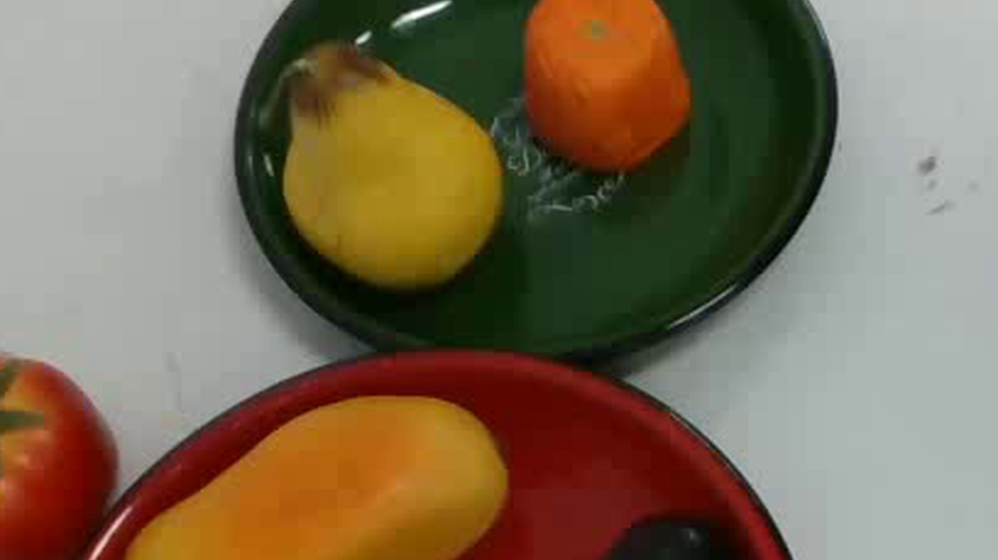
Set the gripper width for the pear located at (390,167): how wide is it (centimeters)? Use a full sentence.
To grasp the pear located at (390,167), the gripper must open about 7.6 centimeters.
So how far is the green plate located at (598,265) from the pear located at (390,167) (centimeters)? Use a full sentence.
Going straight from the green plate located at (598,265) to the pear located at (390,167) covers 8.9 centimeters.
